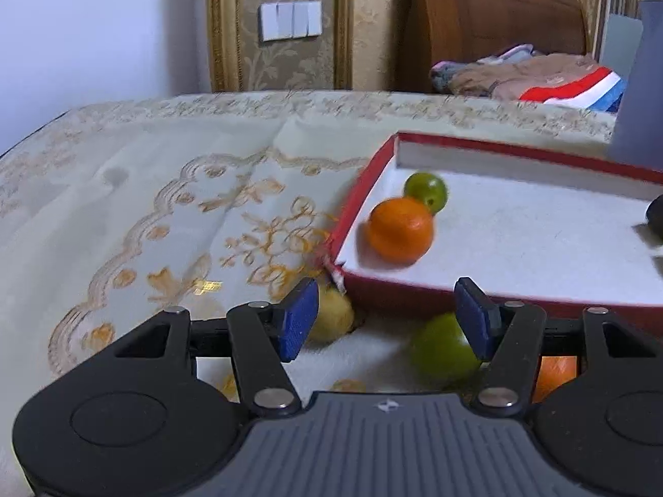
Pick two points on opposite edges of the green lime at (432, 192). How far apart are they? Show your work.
Actual size: about 3.3 cm
Edge pixels: (408, 177), (446, 202)
Size in pixels = sqrt((446 - 408)^2 + (202 - 177)^2) = 45 px
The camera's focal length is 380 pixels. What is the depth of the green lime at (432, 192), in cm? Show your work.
Distance = focal length * actual size / size in pixels = 380 * 3.3 / 45 = 27.9 cm
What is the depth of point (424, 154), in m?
0.351
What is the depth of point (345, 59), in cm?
102.1
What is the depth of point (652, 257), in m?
0.252
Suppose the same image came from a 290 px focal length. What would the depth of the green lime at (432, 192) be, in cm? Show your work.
Distance = focal length * actual size / size in pixels = 290 * 3.3 / 45 = 21.3 cm
